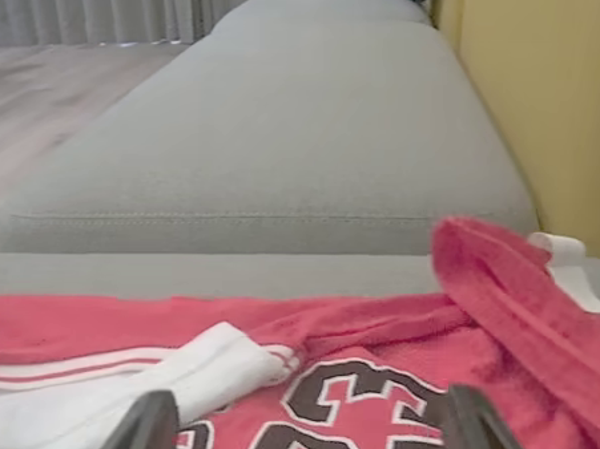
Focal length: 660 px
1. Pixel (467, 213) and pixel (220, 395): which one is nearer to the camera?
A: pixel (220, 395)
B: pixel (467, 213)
A
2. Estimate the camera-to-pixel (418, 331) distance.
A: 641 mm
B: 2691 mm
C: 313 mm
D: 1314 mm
C
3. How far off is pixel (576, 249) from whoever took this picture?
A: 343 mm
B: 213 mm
A
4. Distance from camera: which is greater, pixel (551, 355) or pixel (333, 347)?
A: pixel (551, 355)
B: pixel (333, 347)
B
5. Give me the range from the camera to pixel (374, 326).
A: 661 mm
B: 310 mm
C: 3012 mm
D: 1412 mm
B
